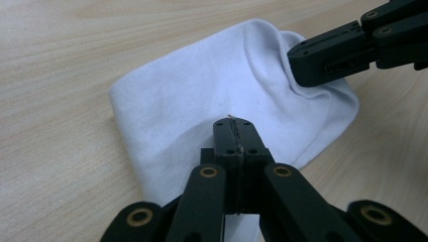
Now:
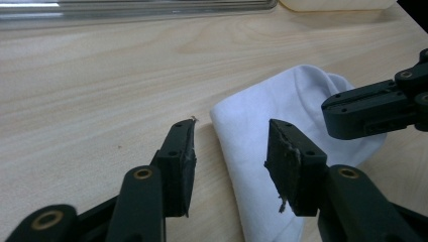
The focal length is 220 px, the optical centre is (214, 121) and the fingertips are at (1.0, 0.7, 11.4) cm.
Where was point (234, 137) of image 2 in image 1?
[139, 129]
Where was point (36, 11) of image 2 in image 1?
out of view
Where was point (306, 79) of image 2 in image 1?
[259, 40]
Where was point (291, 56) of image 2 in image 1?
[247, 14]
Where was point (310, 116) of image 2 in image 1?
[263, 87]
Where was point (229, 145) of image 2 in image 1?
[132, 142]
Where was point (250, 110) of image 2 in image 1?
[169, 88]
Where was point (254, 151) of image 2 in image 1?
[173, 149]
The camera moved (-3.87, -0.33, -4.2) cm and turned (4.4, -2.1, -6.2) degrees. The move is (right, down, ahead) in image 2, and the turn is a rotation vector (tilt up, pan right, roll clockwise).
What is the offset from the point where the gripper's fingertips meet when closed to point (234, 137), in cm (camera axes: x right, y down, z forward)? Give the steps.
Match in image 1: (139, 129)
Lens distortion: small
Corrected for the turn = (139, 129) rotated by (-4.4, 2.1, 6.2) degrees = (146, 138)
Parallax in x = 146 - 234 = -88 px
Pixels from centre = 146 - 214 = -68 px
Depth = (focal length × move right - pixels from centre × move ahead) / parallax = (220 × (-3.87) - (-68) × (-4.2)) / (-88) = (-851.4 - 285.6) / (-88) = -1137 / (-88) = 12.9 cm
Right of the camera = (x - centre x) × depth / focal length = (234 - 214) × 12.9 / 220 = 1.2 cm
Down from the camera = (y - centre y) × depth / focal length = (137 - 121) × 12.9 / 220 = 0.9 cm
From the fingertips = (right, down, depth) - fingertips = (1.2, 0.9, 12.9) - (1.0, 0.7, 11.4) = (0.2, 0.2, 1.5) cm
Is that point where the fingertips would close? no
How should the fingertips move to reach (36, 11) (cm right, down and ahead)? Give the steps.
Match in image 1: out of view, so can't triangulate
Depth by eye ≈ 14.2 cm
Right of the camera = (x - centre x) × depth / focal length = (36 - 214) × 14.2 / 220 = -11.5 cm
Down from the camera = (y - centre y) × depth / focal length = (11 - 121) × 14.2 / 220 = -7.1 cm
From the fingertips = (right, down, depth) - fingertips = (-11.5, -7.1, 14.2) - (1.0, 0.7, 11.4) = (-12.5, -7.8, 2.8) cm
Is that point where the fingertips would close? no
